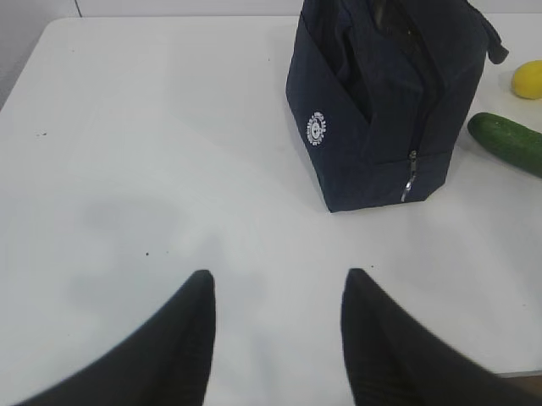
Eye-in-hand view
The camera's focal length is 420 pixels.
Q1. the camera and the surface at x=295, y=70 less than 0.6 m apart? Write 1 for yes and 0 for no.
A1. 1

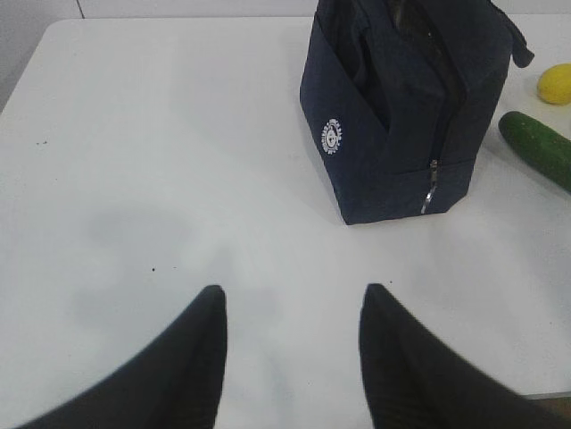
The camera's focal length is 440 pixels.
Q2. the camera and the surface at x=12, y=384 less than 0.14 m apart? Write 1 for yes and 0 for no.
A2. 0

